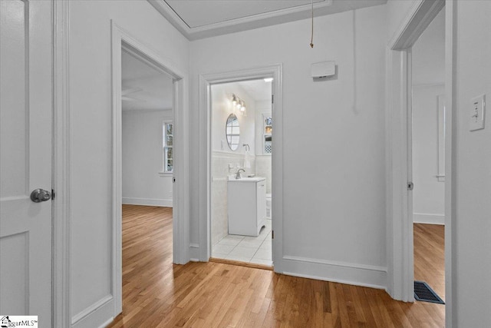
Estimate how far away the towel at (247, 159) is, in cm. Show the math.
Edge pixels: (246, 150), (247, 168)
Actual size ≈ 33.8 cm
Apparent size = √((247 − 246)² + (168 − 150)²) = 18 px
Focal length ≈ 240 px
Distance = focal length × actual size ÷ apparent size = 240 × 33.8 ÷ 18 = 450.7 cm
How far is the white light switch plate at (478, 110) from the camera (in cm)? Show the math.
Edge pixels: (477, 96), (476, 130)
Actual size ≈ 12.6 cm
Apparent size = √((477 − 476)² + (130 − 96)²) = 34 px
Distance = focal length × actual size ÷ apparent size = 240 × 12.6 ÷ 34 = 88.9 cm
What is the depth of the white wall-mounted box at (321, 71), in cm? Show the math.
Edge pixels: (311, 71), (336, 68)
Actual size ≈ 23.8 cm
Apparent size = √((336 − 311)² + (71 − 68)²) = 25 px
Distance = focal length × actual size ÷ apparent size = 240 × 23.8 ÷ 25 = 228.5 cm
